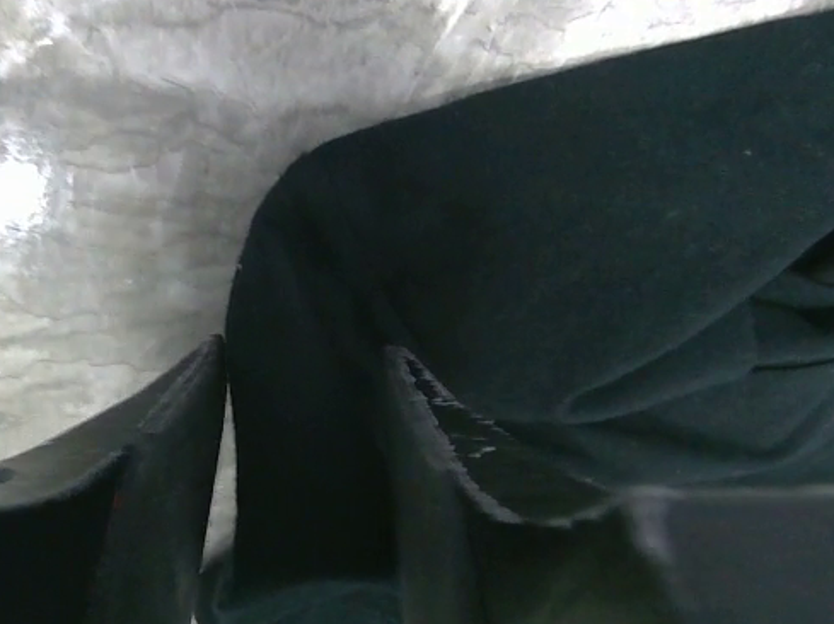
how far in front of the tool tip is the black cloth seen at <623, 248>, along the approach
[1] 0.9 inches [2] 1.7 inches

[1] 0.9 inches

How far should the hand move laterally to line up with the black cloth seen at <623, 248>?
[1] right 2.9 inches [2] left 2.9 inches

[1] right 2.9 inches

